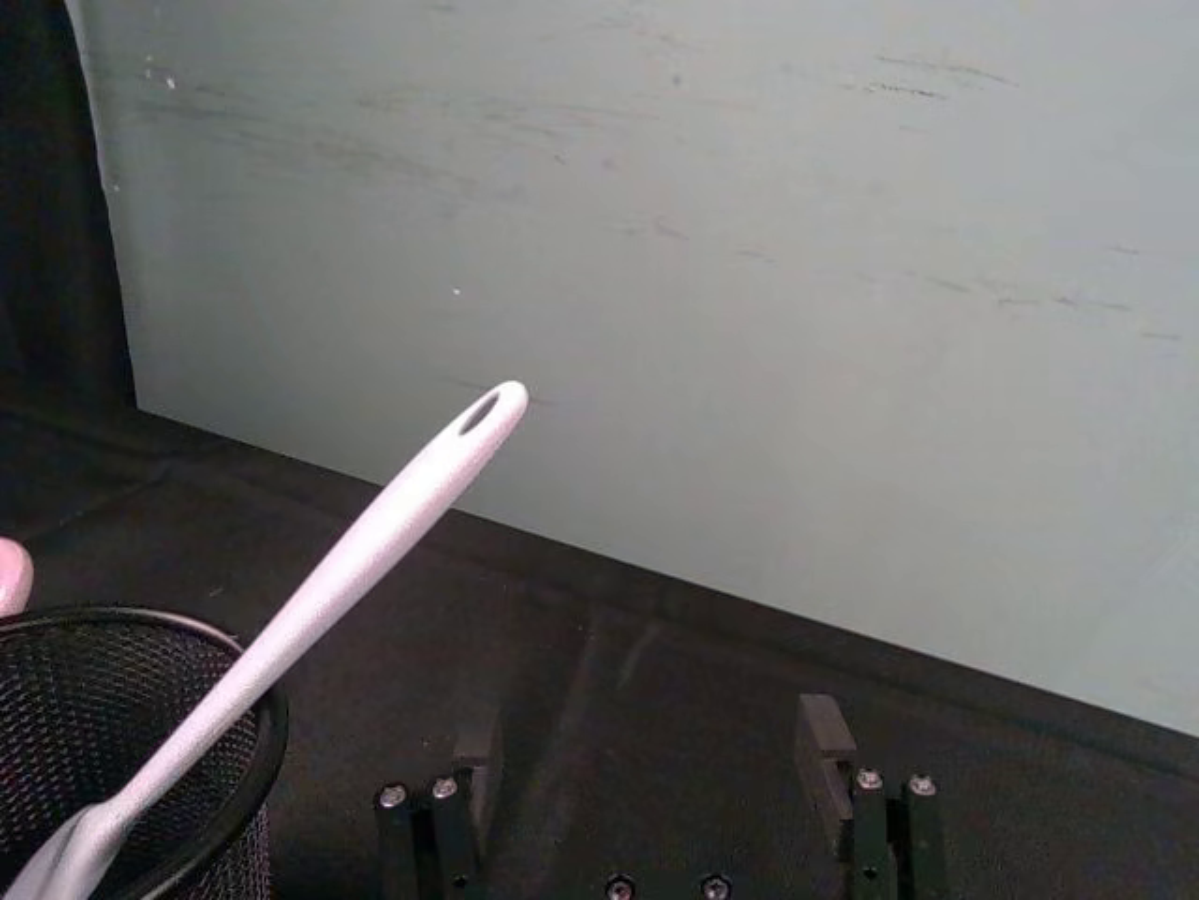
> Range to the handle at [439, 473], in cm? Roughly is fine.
About 15 cm
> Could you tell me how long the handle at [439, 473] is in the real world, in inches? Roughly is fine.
About 4 in
